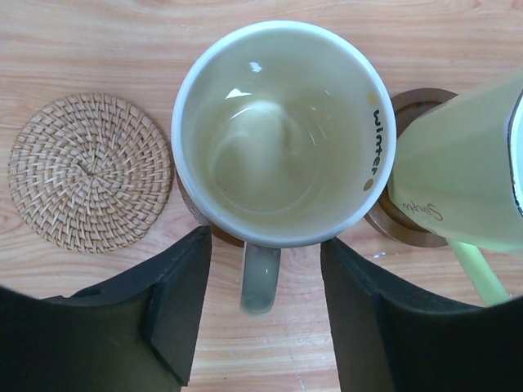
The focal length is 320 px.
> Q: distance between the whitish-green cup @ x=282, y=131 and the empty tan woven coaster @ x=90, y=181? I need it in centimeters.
roughly 12.4cm
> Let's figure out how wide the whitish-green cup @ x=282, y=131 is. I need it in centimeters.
roughly 8.0cm
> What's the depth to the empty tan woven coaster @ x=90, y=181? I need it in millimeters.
roughly 199mm
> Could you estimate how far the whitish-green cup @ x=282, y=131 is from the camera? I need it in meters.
roughly 0.195m
